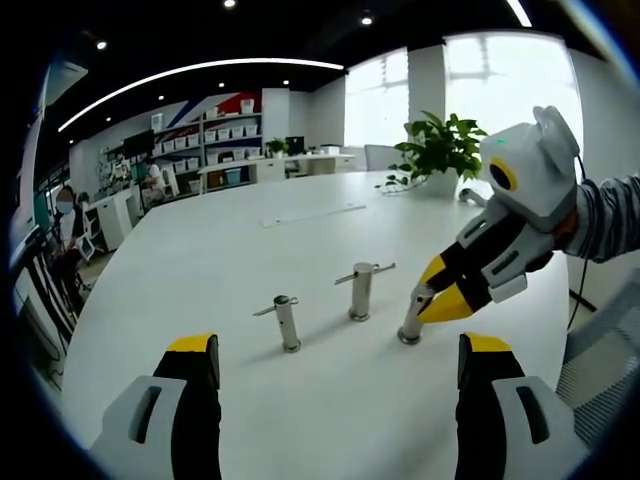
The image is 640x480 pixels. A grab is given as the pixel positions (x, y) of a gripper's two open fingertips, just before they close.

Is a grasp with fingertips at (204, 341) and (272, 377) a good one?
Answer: No

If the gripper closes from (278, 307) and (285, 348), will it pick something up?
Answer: Yes

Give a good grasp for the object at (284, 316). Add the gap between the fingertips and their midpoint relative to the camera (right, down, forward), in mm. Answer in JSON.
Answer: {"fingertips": [[249, 314], [321, 333]], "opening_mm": 72, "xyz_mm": [-45, 70, 175]}

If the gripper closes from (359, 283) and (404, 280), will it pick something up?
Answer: No

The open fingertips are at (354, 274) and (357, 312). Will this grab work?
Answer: Yes

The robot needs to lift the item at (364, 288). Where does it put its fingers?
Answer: [[325, 294], [381, 293]]

